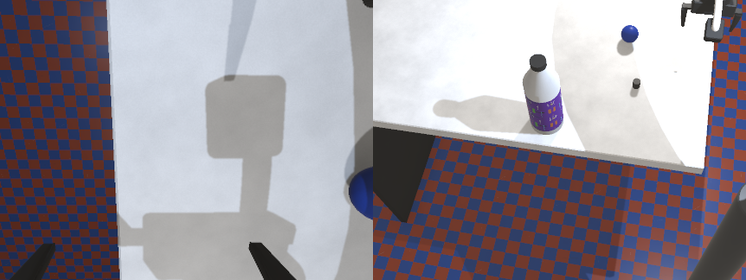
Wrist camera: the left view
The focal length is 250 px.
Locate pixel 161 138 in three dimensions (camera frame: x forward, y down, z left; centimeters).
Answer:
(16.8, -0.1, 2.0)

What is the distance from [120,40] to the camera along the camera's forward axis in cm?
14.4

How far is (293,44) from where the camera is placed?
6.37 inches

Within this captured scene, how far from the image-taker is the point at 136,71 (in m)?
0.151

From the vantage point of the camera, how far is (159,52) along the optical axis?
150mm

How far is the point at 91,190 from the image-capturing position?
2.975ft

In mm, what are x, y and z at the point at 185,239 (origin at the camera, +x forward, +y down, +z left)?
(201, 82, 4)

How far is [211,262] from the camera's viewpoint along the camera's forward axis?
21.3 centimetres

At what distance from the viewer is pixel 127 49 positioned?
0.146 meters

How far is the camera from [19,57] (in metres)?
0.715

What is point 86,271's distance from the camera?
1.036 m
